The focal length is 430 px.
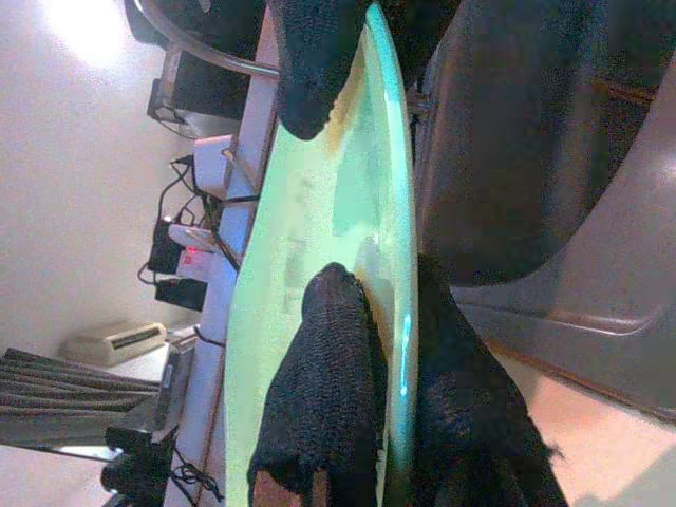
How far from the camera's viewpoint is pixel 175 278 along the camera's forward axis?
624mm

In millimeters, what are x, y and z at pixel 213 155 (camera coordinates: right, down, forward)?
(-169, -132, 561)

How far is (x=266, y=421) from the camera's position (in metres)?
0.063

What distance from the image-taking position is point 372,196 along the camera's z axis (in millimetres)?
118

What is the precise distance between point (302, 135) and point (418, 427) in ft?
0.318

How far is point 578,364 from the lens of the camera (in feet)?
0.565

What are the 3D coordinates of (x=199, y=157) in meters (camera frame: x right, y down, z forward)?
(-0.190, -0.131, 0.566)

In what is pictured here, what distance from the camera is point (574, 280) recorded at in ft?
0.604

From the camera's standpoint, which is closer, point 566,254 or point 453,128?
point 566,254

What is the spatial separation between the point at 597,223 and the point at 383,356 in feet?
0.482

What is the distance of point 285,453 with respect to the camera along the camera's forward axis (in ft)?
0.190

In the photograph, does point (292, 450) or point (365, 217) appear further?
point (365, 217)

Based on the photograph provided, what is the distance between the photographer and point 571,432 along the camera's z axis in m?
0.173

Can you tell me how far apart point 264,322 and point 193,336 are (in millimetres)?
420

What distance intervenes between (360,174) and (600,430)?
132mm

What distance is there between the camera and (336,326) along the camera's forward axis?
2.78 inches

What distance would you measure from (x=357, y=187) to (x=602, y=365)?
0.383ft

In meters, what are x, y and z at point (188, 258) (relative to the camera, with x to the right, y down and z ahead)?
(-0.222, 0.004, 0.617)

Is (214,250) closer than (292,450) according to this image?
No

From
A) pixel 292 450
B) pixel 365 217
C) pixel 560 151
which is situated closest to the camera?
pixel 292 450

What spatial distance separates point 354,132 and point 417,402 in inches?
3.55

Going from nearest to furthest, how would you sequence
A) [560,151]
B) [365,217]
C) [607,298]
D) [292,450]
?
[292,450], [365,217], [607,298], [560,151]

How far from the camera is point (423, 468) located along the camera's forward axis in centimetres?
6.0
